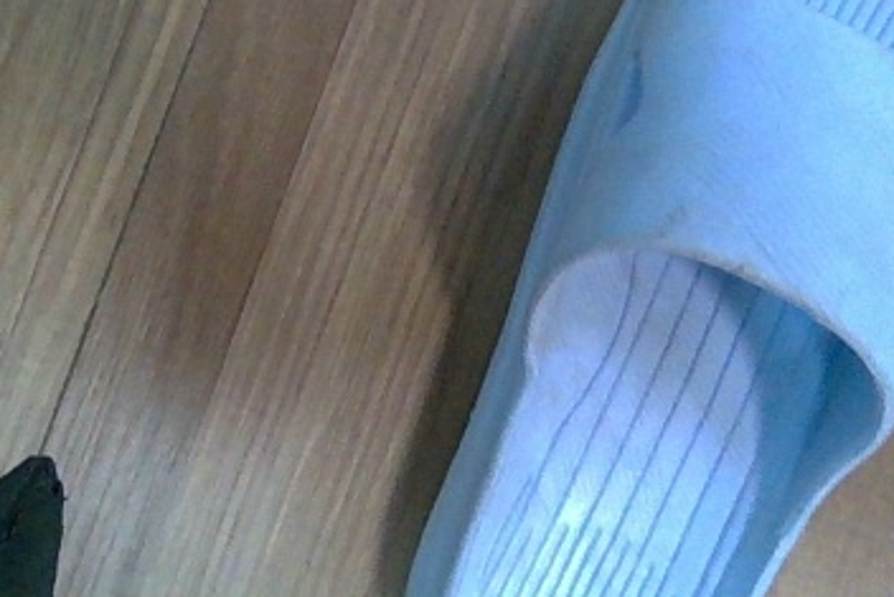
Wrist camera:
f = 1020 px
gripper pushed 32 cm where it points... still short of the slipper near <704, 308>? Yes or no?
Answer:
No.
How far is the slipper near <704, 308> displaced sideways from the gripper fingers, in centimetres?
Answer:
right 7.0
